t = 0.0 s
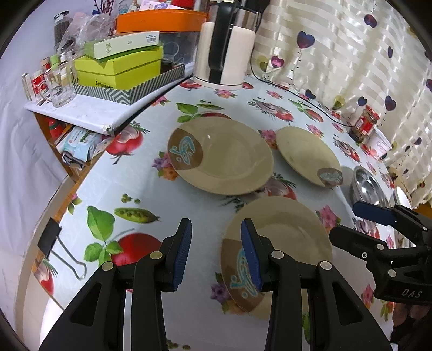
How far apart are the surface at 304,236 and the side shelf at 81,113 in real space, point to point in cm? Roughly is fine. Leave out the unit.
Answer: 48
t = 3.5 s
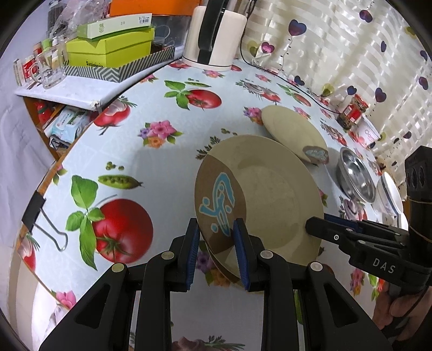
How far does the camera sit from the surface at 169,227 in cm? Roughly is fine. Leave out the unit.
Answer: 15
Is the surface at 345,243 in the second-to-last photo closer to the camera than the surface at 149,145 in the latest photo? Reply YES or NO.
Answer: YES.
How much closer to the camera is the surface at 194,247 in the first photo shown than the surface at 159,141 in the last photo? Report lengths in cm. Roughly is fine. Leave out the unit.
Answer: 4
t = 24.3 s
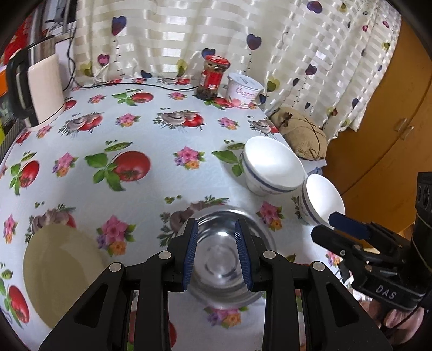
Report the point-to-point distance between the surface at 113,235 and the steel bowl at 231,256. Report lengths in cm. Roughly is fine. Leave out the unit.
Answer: 17
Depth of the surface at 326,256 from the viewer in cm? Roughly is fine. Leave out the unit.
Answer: 25
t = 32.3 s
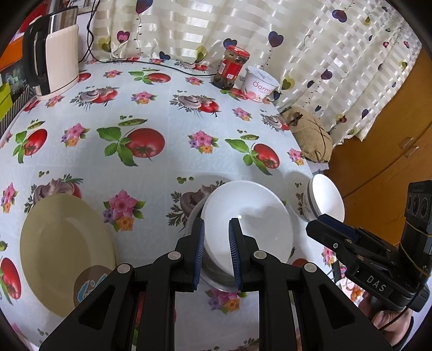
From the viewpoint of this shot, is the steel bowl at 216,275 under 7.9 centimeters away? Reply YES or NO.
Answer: NO.
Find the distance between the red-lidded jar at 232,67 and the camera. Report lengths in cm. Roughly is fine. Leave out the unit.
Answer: 38
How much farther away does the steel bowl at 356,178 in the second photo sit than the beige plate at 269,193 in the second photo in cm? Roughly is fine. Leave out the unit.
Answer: 11
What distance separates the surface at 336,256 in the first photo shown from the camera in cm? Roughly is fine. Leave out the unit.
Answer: 17
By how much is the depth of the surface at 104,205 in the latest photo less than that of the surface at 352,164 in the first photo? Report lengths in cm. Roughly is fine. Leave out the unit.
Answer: 13
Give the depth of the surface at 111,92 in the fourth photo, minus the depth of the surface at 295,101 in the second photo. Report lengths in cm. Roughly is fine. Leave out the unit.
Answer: -11
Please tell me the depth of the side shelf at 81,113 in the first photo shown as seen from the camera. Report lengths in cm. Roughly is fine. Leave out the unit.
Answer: 26
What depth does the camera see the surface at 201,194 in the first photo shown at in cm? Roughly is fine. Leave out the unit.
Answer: 20
